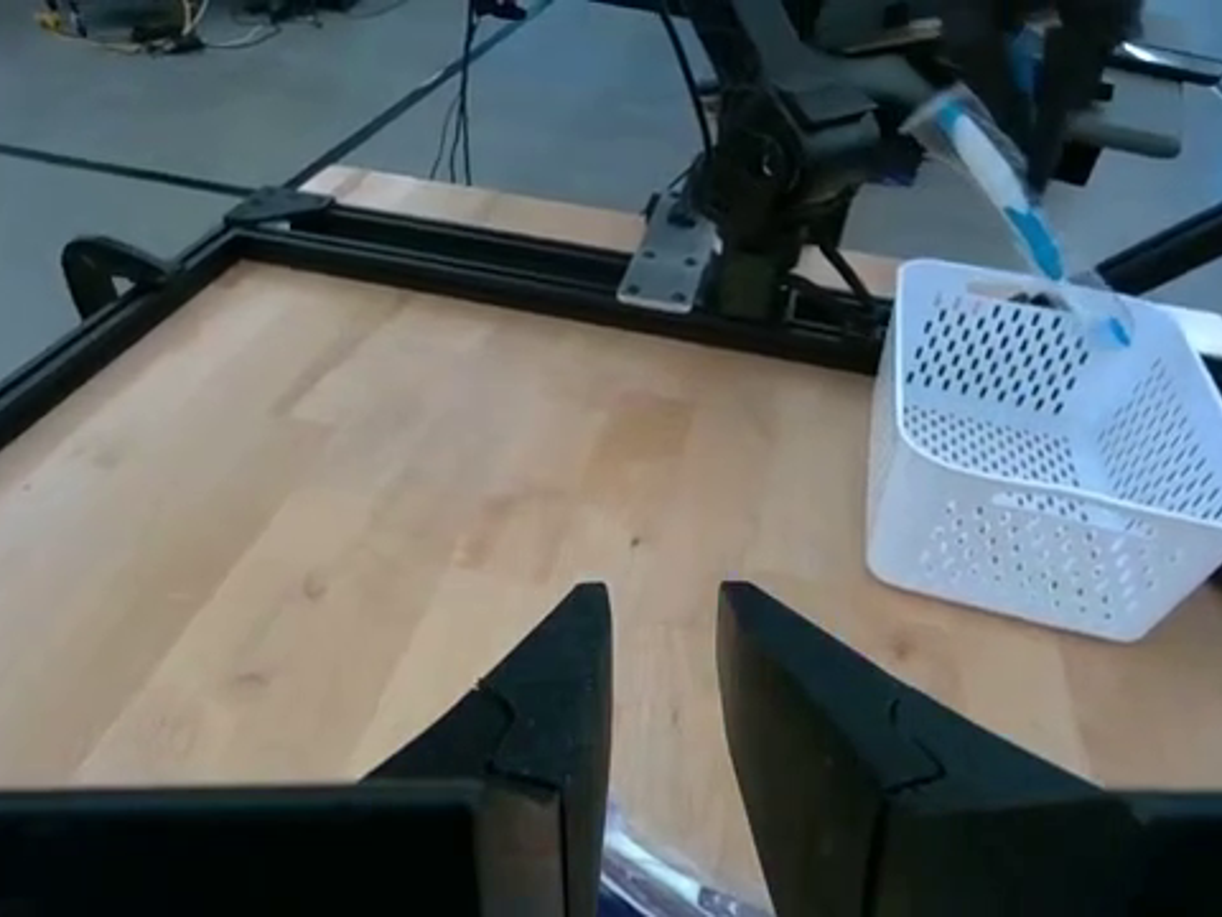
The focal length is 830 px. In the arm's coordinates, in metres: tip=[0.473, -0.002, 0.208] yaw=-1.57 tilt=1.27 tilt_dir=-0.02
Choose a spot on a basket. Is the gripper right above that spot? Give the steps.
Basket: pixel (996, 515)
Where the gripper would land: below the picture
Error right in the picture ≈ 0.170 m
Error up in the picture ≈ 0.182 m
Picture right, in the arm's axes = (cos(yaw), sin(yaw)) = (cos(-1.57), sin(-1.57)) = (0.001, -1.000)
Picture up, in the arm's axes = (-sin(yaw), cos(yaw)) = (1.000, 0.001)
Move = error right * picture right + error up * picture up = 0.170 * (0.001, -1.000) + 0.182 * (1.000, 0.001) = (0.182, -0.170) m
Goal = tip + move = (0.473, -0.002) + (0.182, -0.170) = (0.655, -0.172) m
Distance to move = sqrt(0.182^2 + (-0.170)^2) = 0.249 m
Lined up (within 0.02 m)? 0.249 >= 0.02, so no
